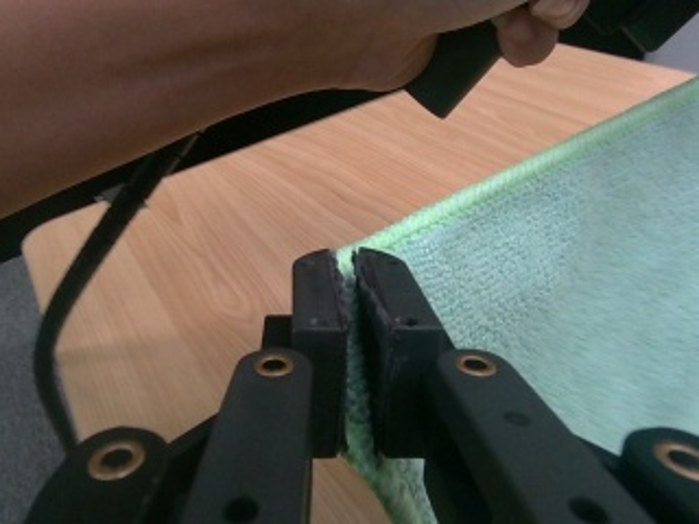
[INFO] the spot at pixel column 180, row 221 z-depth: 33.5 cm
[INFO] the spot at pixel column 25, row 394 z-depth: 96.4 cm
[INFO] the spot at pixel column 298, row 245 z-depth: 30.8 cm
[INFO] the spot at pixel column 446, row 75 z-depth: 17.3 cm
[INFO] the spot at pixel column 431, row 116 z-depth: 44.6 cm
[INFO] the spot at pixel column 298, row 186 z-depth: 36.2 cm
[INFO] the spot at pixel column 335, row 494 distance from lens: 18.7 cm
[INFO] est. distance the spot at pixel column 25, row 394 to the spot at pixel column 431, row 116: 102.9 cm
